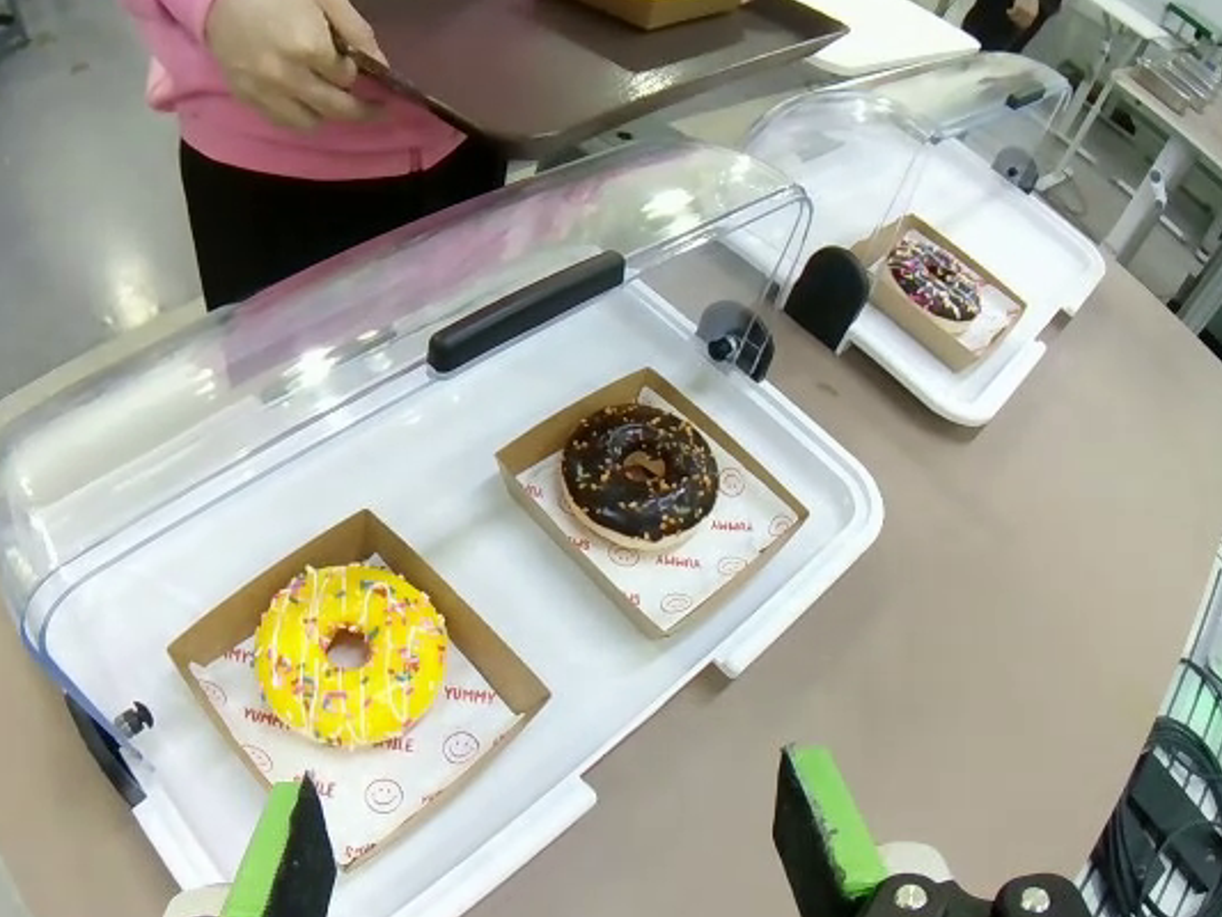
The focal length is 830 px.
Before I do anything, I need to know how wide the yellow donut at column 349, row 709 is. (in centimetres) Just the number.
9.3
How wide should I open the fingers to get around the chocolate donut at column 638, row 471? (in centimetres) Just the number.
9.2
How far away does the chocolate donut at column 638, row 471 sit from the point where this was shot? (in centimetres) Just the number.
47.9
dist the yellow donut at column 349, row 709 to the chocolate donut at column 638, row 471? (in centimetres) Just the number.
21.6
